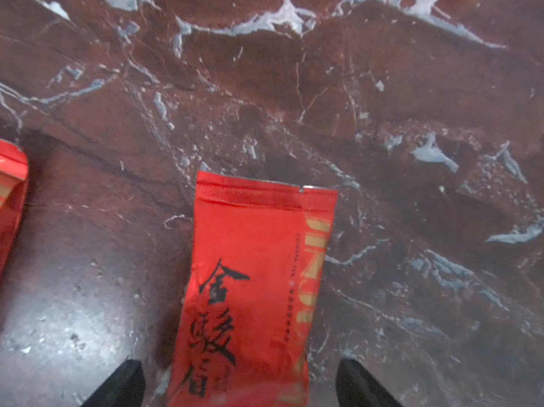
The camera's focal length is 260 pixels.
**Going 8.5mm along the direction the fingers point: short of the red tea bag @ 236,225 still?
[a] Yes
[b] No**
[a] Yes

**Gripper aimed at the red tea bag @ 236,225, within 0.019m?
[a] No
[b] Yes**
[a] No

